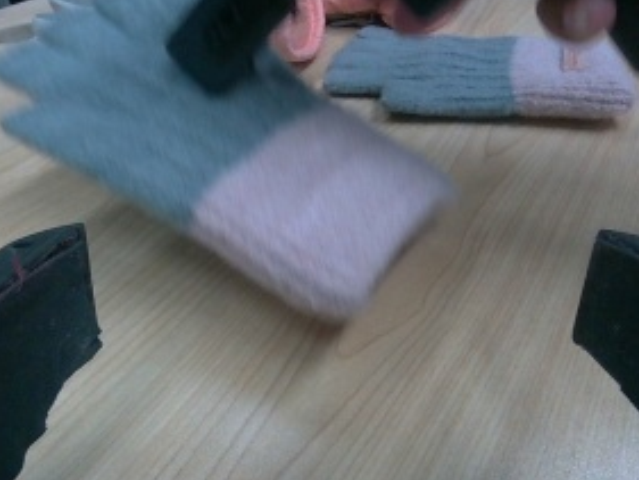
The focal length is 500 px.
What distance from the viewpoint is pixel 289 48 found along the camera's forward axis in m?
0.281

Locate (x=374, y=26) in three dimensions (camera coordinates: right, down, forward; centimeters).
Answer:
(3.5, -14.0, 32.1)

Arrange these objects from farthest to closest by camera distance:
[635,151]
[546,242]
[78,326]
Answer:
[635,151] > [546,242] > [78,326]

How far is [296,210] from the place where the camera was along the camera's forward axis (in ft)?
0.461

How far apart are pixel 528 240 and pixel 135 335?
5.65 inches

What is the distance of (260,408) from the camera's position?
0.453ft

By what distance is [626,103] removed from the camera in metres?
0.240

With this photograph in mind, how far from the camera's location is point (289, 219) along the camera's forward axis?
0.138 metres

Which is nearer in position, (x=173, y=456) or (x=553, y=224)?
(x=173, y=456)

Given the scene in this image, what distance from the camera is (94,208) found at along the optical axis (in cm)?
20.9

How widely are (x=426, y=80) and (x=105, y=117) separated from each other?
17.5cm

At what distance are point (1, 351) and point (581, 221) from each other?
7.63 inches

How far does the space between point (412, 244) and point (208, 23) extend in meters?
0.104

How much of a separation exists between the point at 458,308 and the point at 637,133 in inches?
5.89

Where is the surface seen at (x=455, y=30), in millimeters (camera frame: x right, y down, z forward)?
(96, -149, 352)

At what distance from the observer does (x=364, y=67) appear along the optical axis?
28.3 centimetres

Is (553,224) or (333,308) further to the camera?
(553,224)

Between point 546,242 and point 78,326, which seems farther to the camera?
point 546,242

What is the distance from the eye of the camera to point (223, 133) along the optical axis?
150 millimetres

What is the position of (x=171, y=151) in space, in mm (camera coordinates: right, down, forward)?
(-44, -26, 142)

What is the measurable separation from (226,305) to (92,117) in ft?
0.244

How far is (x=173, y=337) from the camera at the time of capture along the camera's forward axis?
15.7 centimetres

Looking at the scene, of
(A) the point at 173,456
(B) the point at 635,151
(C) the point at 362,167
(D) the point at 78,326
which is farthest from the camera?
(B) the point at 635,151
